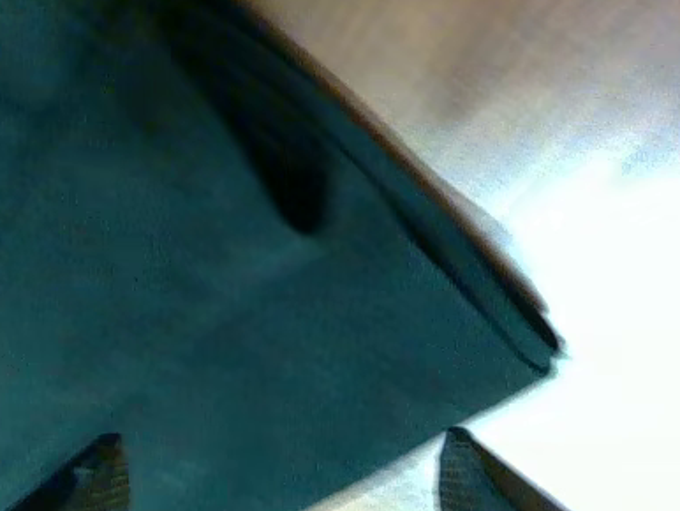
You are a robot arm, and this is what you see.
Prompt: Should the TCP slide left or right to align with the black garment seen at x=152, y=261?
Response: left

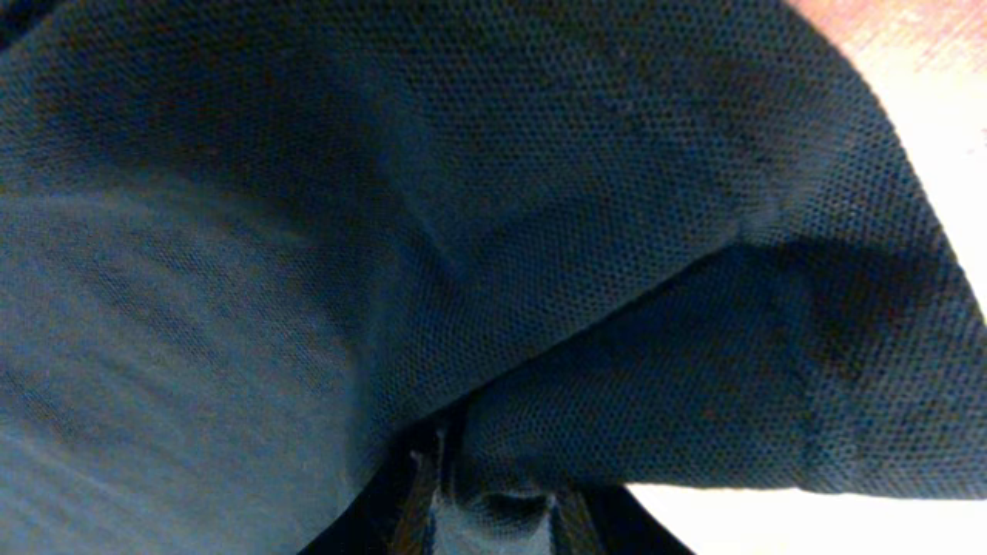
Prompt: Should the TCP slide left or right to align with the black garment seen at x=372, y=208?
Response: left

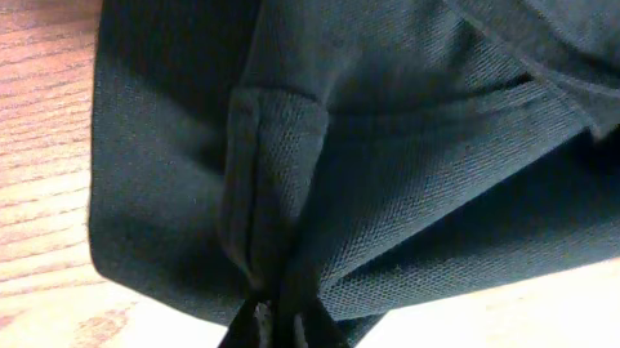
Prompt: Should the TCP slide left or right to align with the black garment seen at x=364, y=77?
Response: right

